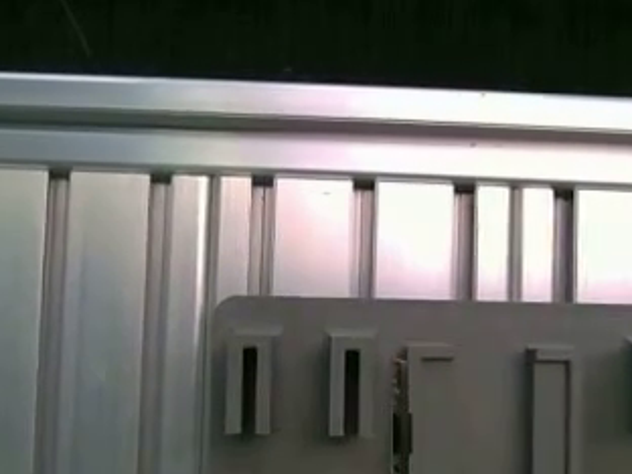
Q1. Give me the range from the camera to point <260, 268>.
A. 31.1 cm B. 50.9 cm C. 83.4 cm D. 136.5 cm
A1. A

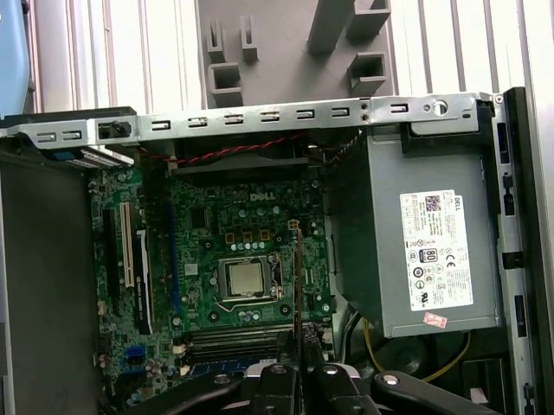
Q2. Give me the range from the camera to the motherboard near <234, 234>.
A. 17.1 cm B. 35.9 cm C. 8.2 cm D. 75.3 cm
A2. B

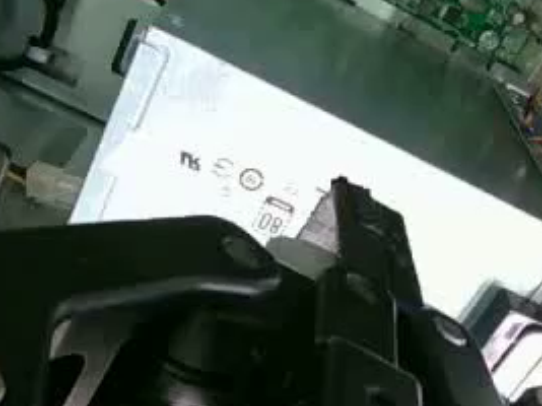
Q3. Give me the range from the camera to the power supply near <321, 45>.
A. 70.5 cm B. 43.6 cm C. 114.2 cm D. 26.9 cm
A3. D

